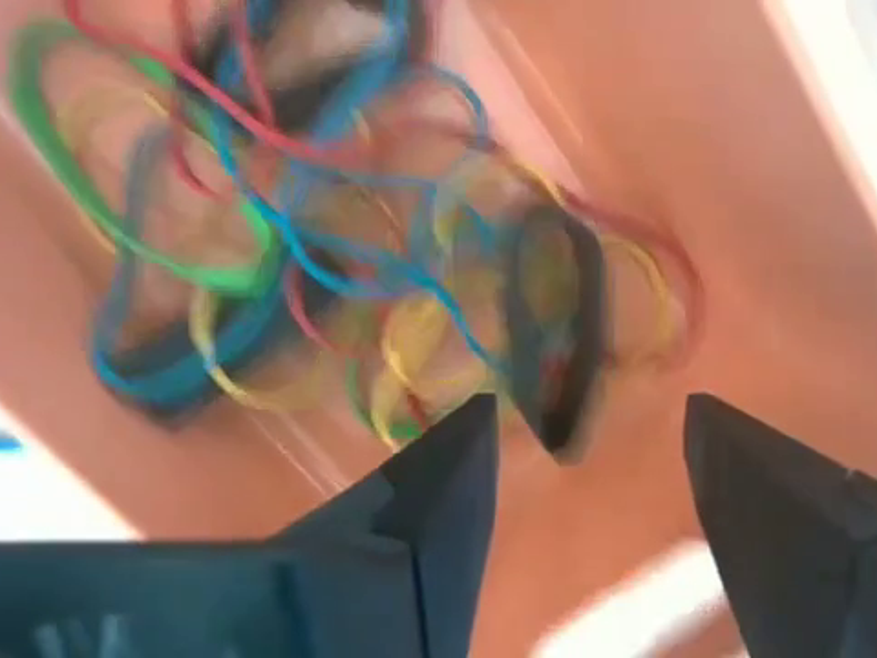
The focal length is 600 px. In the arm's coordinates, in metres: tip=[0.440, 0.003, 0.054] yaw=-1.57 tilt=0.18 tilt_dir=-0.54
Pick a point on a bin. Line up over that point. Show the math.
Bin: at (653, 97)
Going straight down, the gripper lands at: (551, 372)
Error right in the picture ~ 0.018 m
Error up in the picture ~ 0.061 m
Picture right, in the arm's axes = (cos(yaw), sin(yaw)) = (cos(-1.57), sin(-1.57)) = (0.001, -1.000)
Picture up, in the arm's axes = (-sin(yaw), cos(yaw)) = (1.000, 0.001)
Move = error right * picture right + error up * picture up = 0.018 * (0.001, -1.000) + 0.061 * (1.000, 0.001) = (0.061, -0.018) m
Target = tip + move = (0.440, 0.003) + (0.061, -0.018) = (0.501, -0.015) m
Length of the move = sqrt(0.061**2 + (-0.018)**2) = 0.064 m
Lined up before the move (within 0.02 m)? 0.064 >= 0.02, so no
